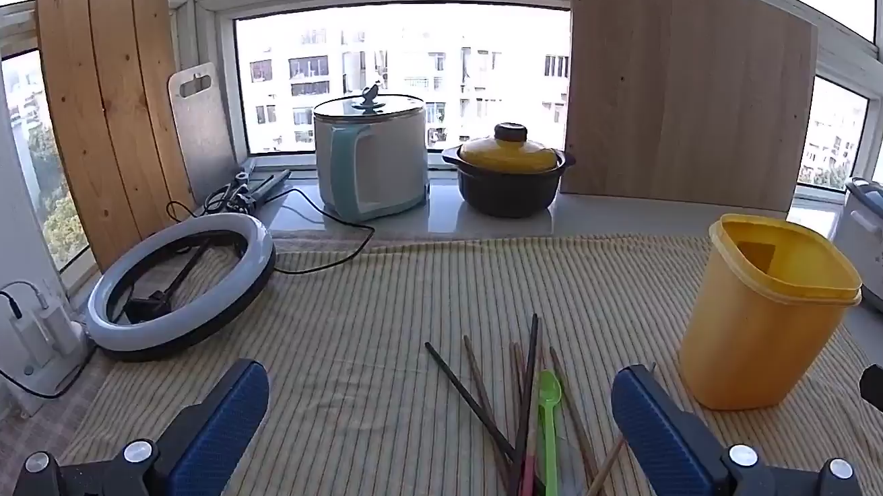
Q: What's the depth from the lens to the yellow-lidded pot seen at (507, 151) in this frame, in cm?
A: 56.9 cm
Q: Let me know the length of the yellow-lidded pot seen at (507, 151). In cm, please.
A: 13.8 cm
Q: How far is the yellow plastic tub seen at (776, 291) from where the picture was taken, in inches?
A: 8.2 in
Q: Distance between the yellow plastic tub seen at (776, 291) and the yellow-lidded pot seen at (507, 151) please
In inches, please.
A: 16.4 in
